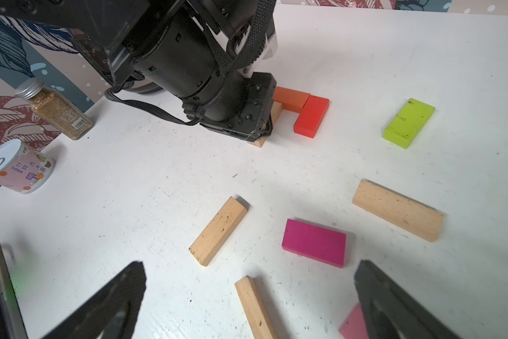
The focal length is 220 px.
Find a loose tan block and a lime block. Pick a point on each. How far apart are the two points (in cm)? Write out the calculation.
Loose tan block: pixel (256, 308), depth ≈ 19.3 cm
Lime block: pixel (409, 123), depth ≈ 26.1 cm
Gap in the image plane ≈ 24.8 cm
Depth gap = 26.1 - 19.3 = 6.8 cm
Straight-line distance = √(gap in the image plane² + depth gap²) = √(24.8² + 6.8²) = 25.7 cm
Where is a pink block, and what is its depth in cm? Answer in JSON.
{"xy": [356, 325], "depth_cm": 17.7}
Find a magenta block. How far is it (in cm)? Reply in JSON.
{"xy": [314, 242], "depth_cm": 21.9}
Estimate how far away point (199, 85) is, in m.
0.177
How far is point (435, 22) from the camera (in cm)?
36.3
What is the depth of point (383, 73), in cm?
33.2
